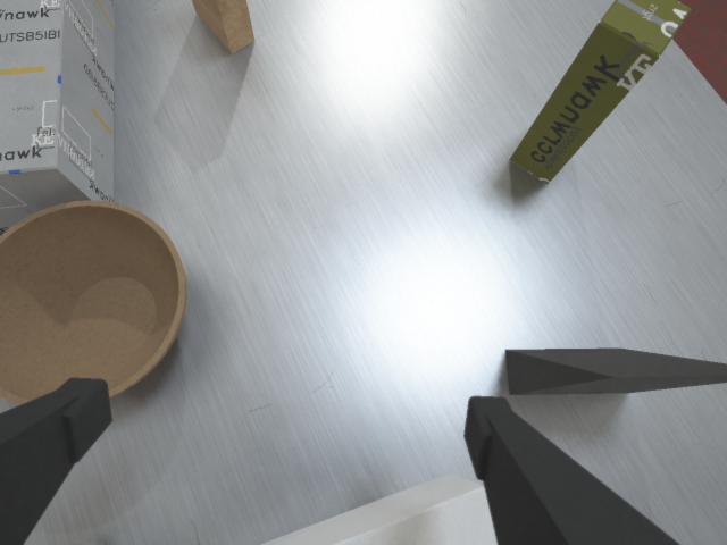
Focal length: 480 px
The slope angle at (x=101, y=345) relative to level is 0°.
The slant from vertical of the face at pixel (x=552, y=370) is 0°.
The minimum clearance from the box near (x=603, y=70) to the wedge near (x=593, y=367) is 9 cm.
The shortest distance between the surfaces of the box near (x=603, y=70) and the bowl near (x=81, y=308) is 17 cm.
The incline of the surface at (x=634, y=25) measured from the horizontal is 0°.
